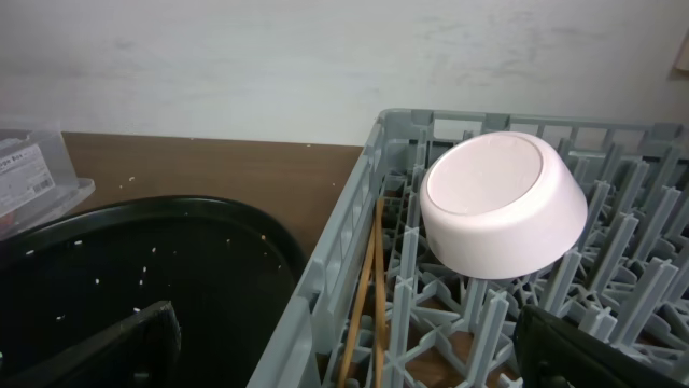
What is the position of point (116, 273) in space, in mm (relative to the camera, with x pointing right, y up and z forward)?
(-229, -82, 354)

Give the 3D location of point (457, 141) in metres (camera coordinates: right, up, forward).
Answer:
(0.158, 0.070, 0.476)

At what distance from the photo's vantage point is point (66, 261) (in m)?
0.37

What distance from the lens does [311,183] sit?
523mm

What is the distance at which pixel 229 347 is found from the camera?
10.93 inches

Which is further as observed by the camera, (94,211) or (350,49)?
(350,49)

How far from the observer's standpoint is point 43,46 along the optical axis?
65.8 centimetres

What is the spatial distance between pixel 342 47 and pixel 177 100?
0.34 m

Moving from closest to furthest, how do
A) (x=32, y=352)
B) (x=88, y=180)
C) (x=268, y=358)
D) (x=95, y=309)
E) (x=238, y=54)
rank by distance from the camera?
(x=268, y=358)
(x=32, y=352)
(x=95, y=309)
(x=88, y=180)
(x=238, y=54)

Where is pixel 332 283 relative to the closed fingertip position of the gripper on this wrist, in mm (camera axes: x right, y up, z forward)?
(-6, -28, 148)

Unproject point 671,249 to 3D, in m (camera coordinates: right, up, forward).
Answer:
(0.324, -0.056, 0.340)

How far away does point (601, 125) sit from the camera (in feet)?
1.41

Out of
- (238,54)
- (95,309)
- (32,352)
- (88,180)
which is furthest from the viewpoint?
(238,54)

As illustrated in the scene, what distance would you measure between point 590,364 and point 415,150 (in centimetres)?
44.4

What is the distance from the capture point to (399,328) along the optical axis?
22.4 cm

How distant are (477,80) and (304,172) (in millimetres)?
312

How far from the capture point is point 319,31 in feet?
1.84

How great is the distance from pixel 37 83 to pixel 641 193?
1.03 m

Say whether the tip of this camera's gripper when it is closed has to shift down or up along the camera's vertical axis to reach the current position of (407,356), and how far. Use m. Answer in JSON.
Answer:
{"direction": "down", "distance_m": 0.083}

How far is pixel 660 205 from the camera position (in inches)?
11.96

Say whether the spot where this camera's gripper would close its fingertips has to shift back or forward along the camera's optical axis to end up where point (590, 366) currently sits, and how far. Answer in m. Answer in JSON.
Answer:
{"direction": "back", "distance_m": 0.028}

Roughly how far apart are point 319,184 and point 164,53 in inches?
15.19

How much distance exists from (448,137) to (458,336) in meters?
0.30

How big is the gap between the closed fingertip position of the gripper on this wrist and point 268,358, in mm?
82

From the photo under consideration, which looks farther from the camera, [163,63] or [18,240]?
[163,63]

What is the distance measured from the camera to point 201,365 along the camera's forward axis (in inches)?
10.41

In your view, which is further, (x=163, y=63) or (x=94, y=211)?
(x=163, y=63)
